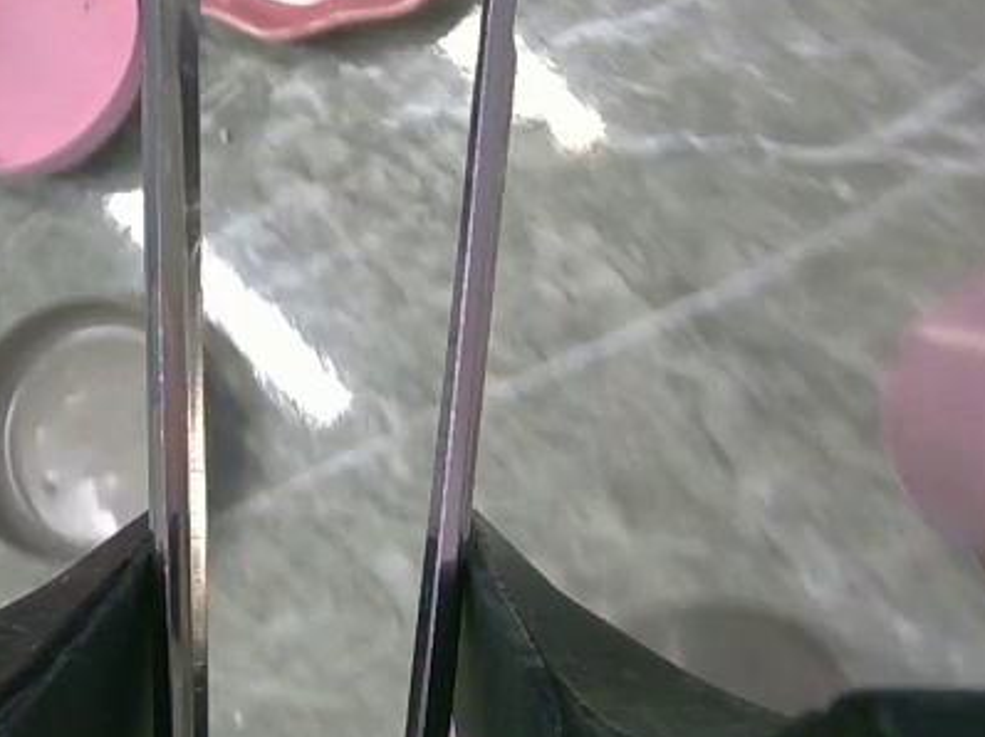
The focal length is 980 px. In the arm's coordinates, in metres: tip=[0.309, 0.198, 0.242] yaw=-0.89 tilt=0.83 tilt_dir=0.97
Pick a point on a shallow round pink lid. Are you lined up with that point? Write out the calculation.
Shallow round pink lid: at (13, 63)
Spot straight below the gripper: (526, 402)
Gap right in the picture: about -0.214 m
Gap up in the picture: about 0.140 m
Picture right, in the arm's axes = (cos(yaw), sin(yaw)) = (cos(-0.89), sin(-0.89)) = (0.629, -0.777)
Picture up, in the arm's axes = (-sin(yaw), cos(yaw)) = (0.777, 0.629)
Move = gap right * picture right + gap up * picture up = -0.214 * (0.629, -0.777) + 0.140 * (0.777, 0.629) = (-0.026, 0.254) m
New position = tip + move = (0.309, 0.198) + (-0.026, 0.254) = (0.283, 0.452) m
Length of the move = sqrt((-0.026)^2 + 0.254^2) = 0.255 m
Lined up (within 0.02 m)? 0.255 >= 0.02, so no
